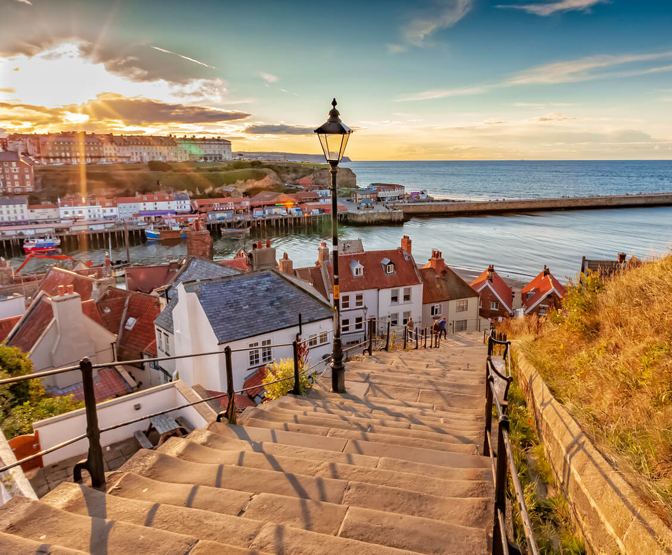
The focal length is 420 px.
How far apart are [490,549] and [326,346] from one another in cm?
1820

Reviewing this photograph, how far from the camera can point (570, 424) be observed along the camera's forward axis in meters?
4.34

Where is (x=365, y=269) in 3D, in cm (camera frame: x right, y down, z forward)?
(242, -67, 3491)

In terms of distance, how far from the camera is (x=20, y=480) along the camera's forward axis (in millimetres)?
4875

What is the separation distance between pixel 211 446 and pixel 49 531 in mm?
2125

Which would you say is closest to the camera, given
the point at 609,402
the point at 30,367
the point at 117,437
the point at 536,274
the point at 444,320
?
the point at 609,402

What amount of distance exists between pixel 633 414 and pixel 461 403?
3.52 m

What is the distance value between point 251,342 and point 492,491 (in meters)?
15.4

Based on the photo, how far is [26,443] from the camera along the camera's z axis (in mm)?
9055

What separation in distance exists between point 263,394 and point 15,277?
40.1 metres

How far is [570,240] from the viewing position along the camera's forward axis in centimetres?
7269

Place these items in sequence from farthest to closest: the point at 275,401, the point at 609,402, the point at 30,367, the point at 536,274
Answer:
the point at 536,274
the point at 30,367
the point at 275,401
the point at 609,402

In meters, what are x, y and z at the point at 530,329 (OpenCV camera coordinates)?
(4.86, 1.29, 10.52)

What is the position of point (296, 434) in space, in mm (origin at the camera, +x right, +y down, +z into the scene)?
(-492, 1958, 5270)

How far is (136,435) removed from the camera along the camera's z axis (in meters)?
10.9

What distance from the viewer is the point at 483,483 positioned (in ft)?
12.4

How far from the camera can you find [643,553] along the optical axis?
2799mm

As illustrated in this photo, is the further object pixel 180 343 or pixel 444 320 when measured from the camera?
pixel 444 320

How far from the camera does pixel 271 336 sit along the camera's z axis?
18.8 meters

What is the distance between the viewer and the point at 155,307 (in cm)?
2591

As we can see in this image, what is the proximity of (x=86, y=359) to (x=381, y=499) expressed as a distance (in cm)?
268

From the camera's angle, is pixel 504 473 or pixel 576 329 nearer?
pixel 504 473
